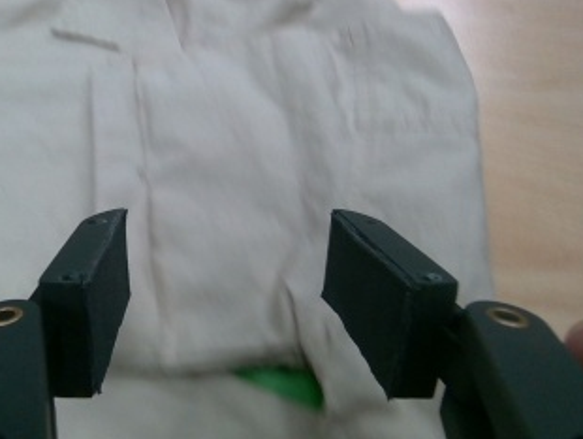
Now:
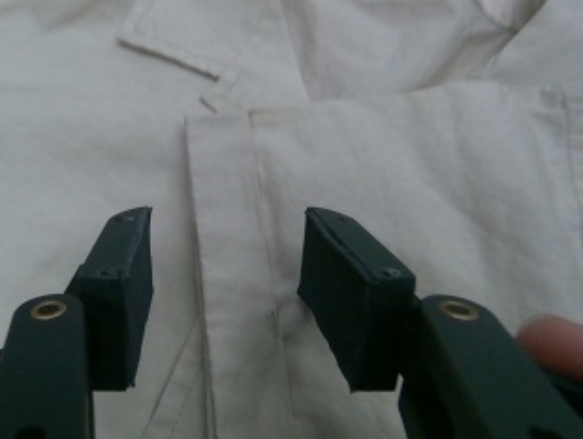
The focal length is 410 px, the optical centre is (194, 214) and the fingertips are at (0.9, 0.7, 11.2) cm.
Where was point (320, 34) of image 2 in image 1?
[194, 16]
